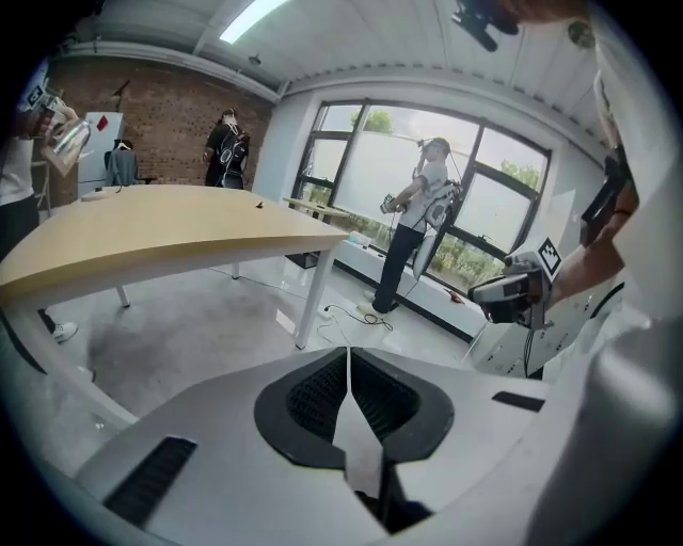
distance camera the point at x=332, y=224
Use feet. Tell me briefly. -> I'd estimate 8.2 feet.
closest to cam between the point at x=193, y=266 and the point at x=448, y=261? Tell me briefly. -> That's the point at x=193, y=266.
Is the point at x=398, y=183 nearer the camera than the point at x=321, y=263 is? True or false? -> false
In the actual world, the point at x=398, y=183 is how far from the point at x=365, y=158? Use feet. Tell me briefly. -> About 2.1 feet, straight-line.
